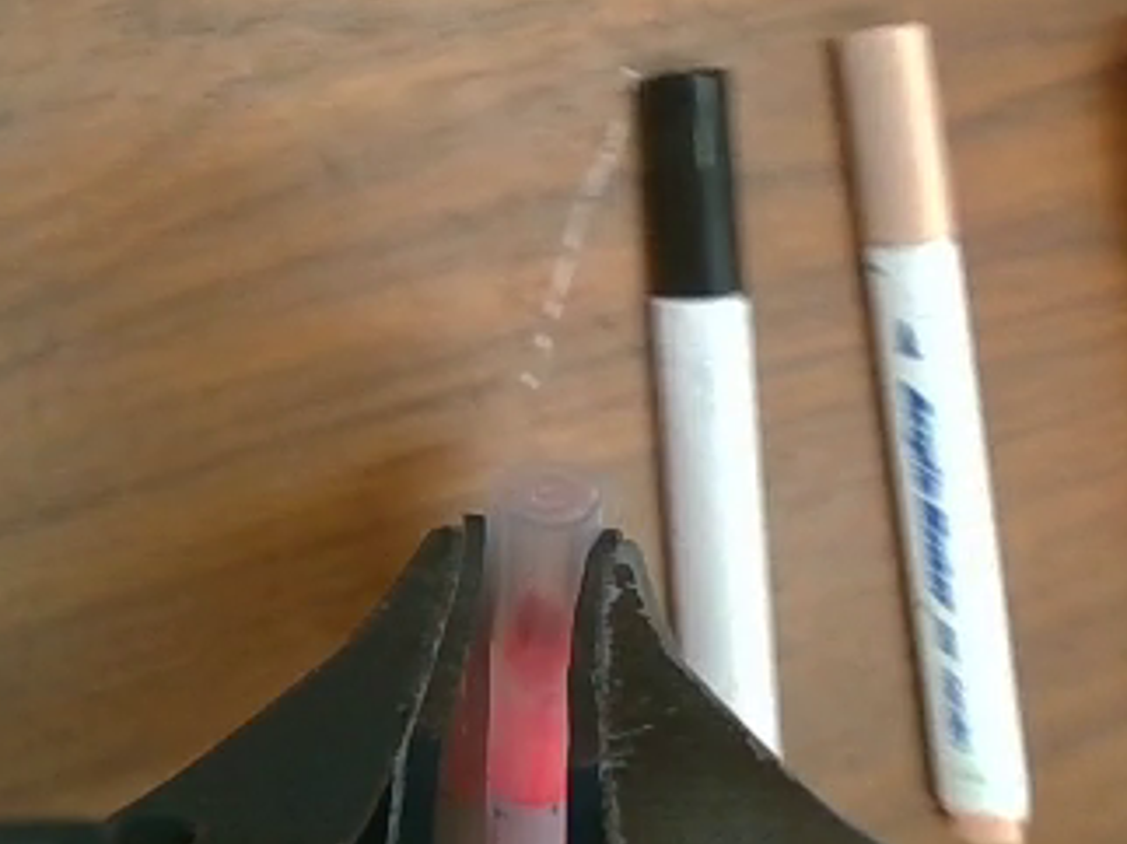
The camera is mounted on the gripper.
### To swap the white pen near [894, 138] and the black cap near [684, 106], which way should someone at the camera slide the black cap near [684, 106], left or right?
Right.

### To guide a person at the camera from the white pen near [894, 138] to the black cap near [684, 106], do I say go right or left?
Left.

